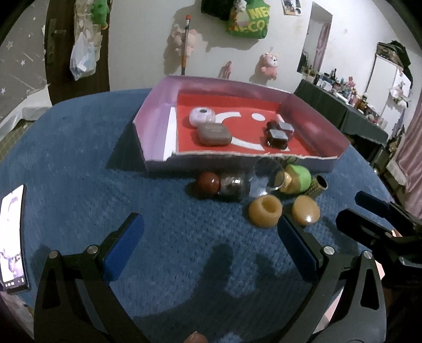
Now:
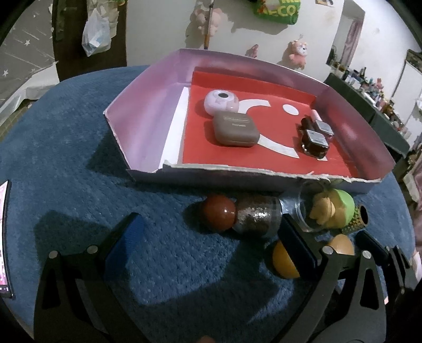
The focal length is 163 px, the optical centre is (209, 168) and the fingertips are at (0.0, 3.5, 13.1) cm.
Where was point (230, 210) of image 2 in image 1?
[215, 180]
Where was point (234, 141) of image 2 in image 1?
[213, 142]
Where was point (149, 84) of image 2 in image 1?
[151, 105]
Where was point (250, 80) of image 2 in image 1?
[224, 97]
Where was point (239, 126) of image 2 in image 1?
[216, 131]
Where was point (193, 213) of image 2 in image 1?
[191, 187]
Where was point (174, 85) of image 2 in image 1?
[163, 105]
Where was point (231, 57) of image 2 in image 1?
[207, 79]
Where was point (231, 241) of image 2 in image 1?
[219, 203]
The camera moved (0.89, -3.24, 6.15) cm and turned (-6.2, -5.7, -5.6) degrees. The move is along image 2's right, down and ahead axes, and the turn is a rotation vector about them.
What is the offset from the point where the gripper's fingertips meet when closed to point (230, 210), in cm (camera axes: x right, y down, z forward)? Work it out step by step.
Match in image 1: (215, 180)
Lens distortion: small
Without the rotation = (215, 180) rotated by (6.2, 5.7, 5.6) degrees = (231, 164)
Shift in y = 164 − 210 = -46 px
Pixels from centre = 164 − 168 = -4 px
Depth = (focal length × move down − pixels from centre × move ahead) ÷ shift = (163 × (-3.24) − (-4) × 6.15) ÷ (-46) = (-528.12 − (-24.6)) ÷ (-46) = -503.52 ÷ (-46) = 10.9 cm
Right of the camera = (x − centre x) × depth ÷ focal length = (230 − 209) × 10.9 ÷ 163 = 1.4 cm
Down from the camera = (y − centre y) × depth ÷ focal length = (210 − 168) × 10.9 ÷ 163 = 2.8 cm
From the fingertips = (right, down, depth) − fingertips = (1.4, 2.8, 10.9) − (0.0, 3.5, 13.1) = (1.4, -0.7, -2.2) cm
If I closed now, would that point be between the fingertips? maybe
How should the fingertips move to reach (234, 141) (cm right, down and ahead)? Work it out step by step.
Match in image 1: (213, 142)
Lens distortion: small
Without the rotation = (213, 142) rotated by (6.2, 5.7, 5.6) degrees = (233, 125)
Shift in y = 125 − 141 = -16 px
Pixels from centre = 125 − 168 = -43 px
Depth = (focal length × move down − pixels from centre × move ahead) ÷ shift = (163 × (-3.24) − (-43) × 6.15) ÷ (-16) = (-528.12 − (-264.45)) ÷ (-16) = -263.67 ÷ (-16) = 16.5 cm
Right of the camera ≈ 2.5 cm
Down from the camera ≈ -2.9 cm
From the fingertips = (right, down, depth) − fingertips = (2.5, -2.9, 16.5) − (0.0, 3.5, 13.1) = (2.5, -6.4, 3.4) cm
If I closed now, would that point be between the fingertips? no
